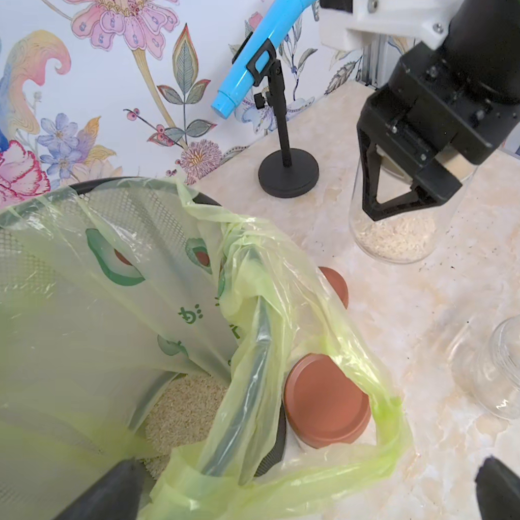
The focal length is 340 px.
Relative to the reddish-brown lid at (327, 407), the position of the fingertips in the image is lower.
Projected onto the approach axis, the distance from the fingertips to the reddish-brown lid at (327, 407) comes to 16.7 centimeters.
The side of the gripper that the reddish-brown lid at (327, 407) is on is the right.
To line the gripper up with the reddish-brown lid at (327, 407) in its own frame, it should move 1.5 centimeters right and 14.2 centimeters down.
